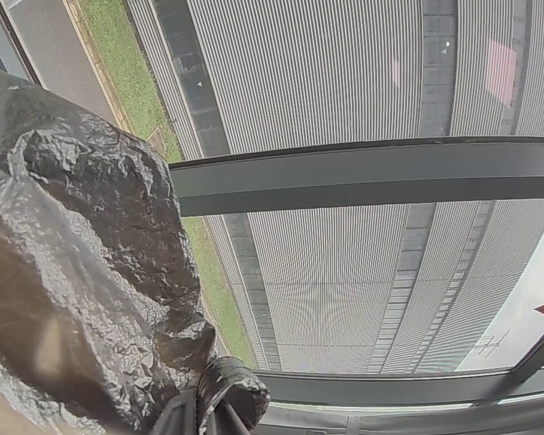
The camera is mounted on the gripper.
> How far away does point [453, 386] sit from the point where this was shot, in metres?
Approximately 1.641 m.
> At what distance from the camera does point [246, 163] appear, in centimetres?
That's 82.9 cm.
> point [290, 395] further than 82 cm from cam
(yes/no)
yes
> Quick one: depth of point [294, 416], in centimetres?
Roughly 182.6 cm.
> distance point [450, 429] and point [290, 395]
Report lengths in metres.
Just about 1.107 m.
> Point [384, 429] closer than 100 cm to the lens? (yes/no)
no
